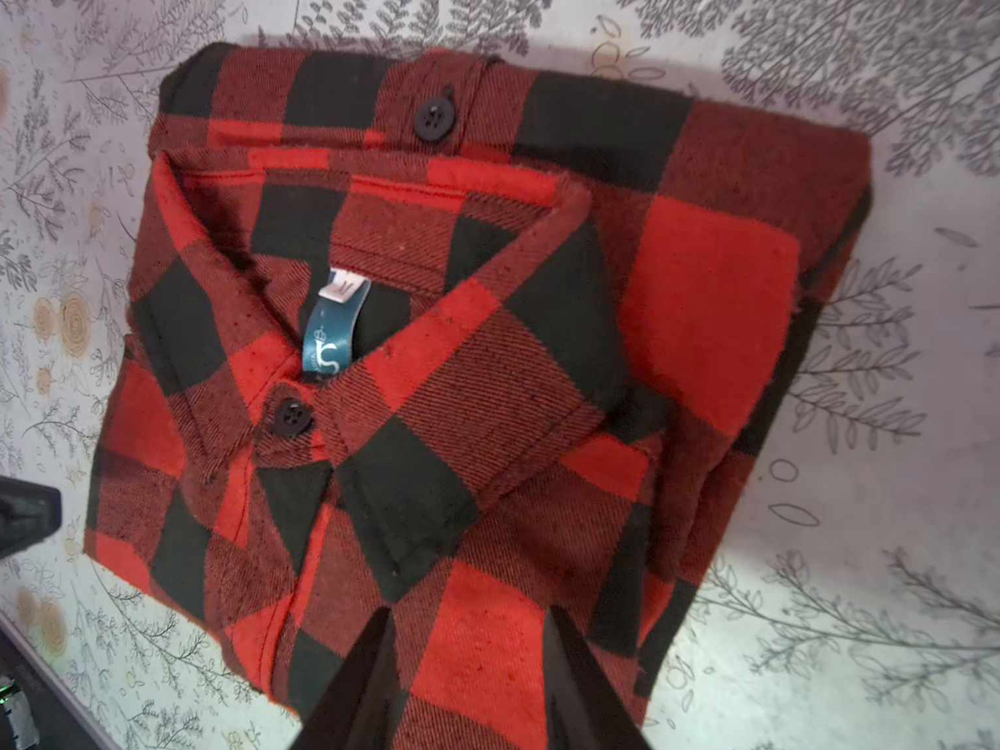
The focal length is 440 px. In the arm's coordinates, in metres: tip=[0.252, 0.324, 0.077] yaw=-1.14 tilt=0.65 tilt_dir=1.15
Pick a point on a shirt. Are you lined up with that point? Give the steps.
Shirt: at (601, 252)
Spot straight below the gripper: (499, 597)
Offset right in the image ≈ 0.025 m
Offset up in the image ≈ 0.079 m
Image right, in the arm's axes = (cos(yaw), sin(yaw)) = (cos(-1.14), sin(-1.14)) = (0.418, -0.909)
Image up, in the arm's axes = (-sin(yaw), cos(yaw)) = (0.909, 0.418)
Move = offset right × image right + offset up × image up = 0.025 × (0.418, -0.909) + 0.079 × (0.909, 0.418) = (0.082, 0.010) m
Goal = tip + move = (0.252, 0.324) + (0.082, 0.010) = (0.334, 0.334) m
Distance to move = √(0.082² + 0.010²) = 0.083 m
Lined up (within 0.02 m)? 0.083 ≥ 0.02, so no
